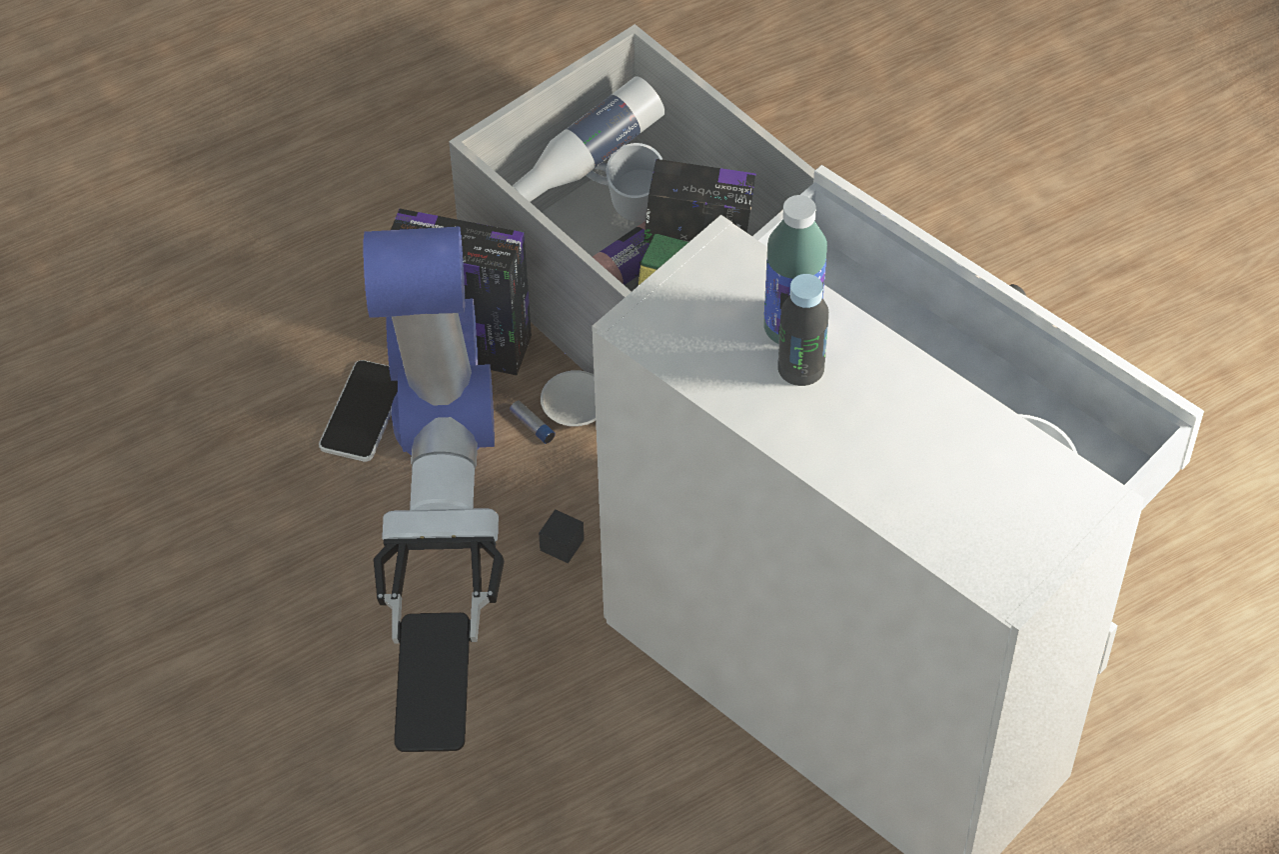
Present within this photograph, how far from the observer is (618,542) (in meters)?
2.742

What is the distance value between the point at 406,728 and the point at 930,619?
0.584 meters

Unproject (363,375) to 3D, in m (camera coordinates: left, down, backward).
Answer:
(0.342, -0.064, -3.111)

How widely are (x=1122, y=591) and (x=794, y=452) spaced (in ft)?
2.306

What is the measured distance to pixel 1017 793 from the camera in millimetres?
2628

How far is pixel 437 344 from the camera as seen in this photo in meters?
2.675

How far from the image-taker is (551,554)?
9.703 ft

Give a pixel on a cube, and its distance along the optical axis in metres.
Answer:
(561,536), 2.930 metres

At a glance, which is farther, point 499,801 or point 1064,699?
point 499,801

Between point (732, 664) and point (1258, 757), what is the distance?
0.599 meters

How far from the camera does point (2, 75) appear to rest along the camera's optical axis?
3.432m

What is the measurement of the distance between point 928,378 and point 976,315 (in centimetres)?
15.6

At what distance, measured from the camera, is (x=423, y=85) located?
3.413m

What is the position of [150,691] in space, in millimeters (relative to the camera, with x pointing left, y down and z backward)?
(556, 300, -2857)

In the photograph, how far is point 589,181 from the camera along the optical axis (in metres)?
3.303

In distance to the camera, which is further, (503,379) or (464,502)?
(503,379)

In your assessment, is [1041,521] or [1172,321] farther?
[1172,321]

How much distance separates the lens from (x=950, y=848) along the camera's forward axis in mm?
2638

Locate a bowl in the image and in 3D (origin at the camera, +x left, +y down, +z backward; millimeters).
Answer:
[570,398], at (85, -35, -3092)
